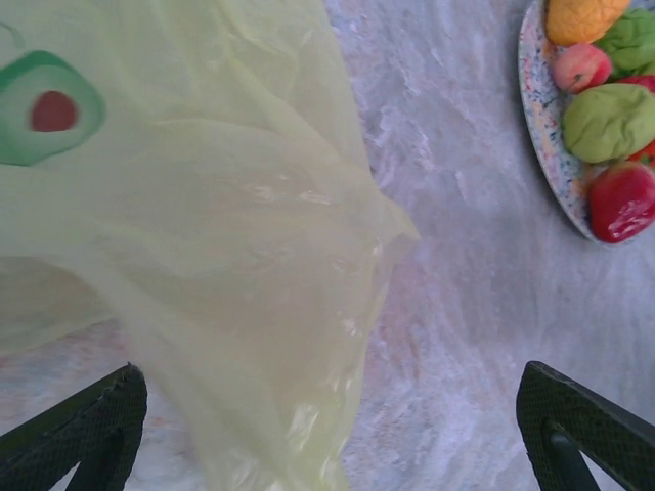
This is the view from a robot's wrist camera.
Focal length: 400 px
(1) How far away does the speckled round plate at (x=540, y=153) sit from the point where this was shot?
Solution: Looks like 0.32 m.
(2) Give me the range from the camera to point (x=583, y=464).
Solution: 0.08 m.
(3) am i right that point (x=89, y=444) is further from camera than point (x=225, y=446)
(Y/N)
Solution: N
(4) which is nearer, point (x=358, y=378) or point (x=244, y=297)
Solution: Point (x=244, y=297) is closest.
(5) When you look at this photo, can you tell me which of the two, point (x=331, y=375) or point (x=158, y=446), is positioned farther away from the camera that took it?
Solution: Point (x=331, y=375) is farther.
